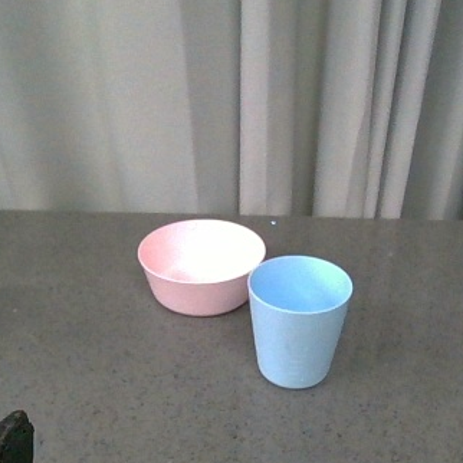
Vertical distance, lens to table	31 centimeters
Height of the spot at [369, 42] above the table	21 centimeters
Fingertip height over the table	24 centimeters
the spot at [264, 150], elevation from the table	9 centimeters
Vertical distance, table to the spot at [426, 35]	21 centimeters
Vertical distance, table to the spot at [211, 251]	2 centimeters
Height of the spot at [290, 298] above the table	5 centimeters
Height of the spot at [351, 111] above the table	14 centimeters
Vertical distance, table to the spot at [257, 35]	21 centimeters
